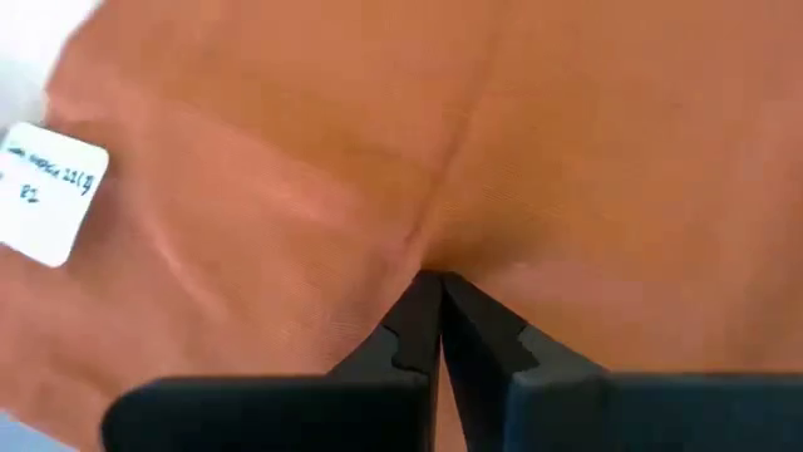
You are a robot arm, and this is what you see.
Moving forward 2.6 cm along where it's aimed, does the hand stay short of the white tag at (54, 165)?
Nope
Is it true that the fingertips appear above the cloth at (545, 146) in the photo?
Nope
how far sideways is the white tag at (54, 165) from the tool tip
10.6 cm left
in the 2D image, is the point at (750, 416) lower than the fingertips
Yep
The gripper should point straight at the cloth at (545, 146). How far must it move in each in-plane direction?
2.5 cm right / 3.8 cm up
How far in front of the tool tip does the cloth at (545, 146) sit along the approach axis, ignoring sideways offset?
0.6 cm
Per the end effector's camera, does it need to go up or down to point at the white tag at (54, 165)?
Up
